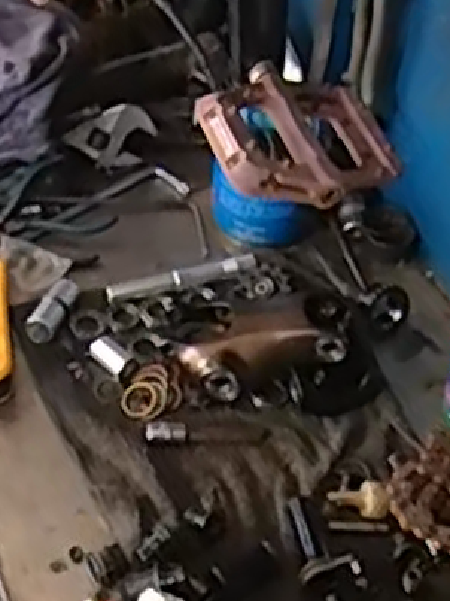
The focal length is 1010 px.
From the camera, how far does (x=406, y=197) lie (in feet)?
2.912

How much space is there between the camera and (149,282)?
0.848m

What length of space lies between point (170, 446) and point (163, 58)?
1.304 ft

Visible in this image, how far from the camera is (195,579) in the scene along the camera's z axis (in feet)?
2.163

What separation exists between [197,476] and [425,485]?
0.159m

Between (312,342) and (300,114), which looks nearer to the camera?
(300,114)

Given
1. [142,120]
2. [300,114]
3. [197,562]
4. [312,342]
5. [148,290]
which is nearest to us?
[300,114]

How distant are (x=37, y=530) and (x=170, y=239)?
12.61 inches

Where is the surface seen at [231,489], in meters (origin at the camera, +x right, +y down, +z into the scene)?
(0.005, 0.132, 0.727)

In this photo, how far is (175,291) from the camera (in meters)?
0.843

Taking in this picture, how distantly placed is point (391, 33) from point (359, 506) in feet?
1.277

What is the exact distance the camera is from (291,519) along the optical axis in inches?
27.83

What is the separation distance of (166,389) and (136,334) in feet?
0.226

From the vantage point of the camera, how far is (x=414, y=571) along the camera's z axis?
0.670 metres

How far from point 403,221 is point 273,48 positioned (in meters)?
0.317

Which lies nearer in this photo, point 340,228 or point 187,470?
point 187,470

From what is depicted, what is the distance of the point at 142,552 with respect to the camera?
0.670 m

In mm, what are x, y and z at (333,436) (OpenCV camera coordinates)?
(81, 100, 766)

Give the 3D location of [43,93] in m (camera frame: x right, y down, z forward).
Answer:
(-0.159, -0.181, 0.877)

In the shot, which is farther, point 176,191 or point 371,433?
point 176,191

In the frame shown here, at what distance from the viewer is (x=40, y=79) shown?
0.873 meters

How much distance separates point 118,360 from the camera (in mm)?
787

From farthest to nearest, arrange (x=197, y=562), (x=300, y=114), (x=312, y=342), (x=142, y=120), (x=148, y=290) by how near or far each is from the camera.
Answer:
(x=142, y=120), (x=148, y=290), (x=312, y=342), (x=197, y=562), (x=300, y=114)
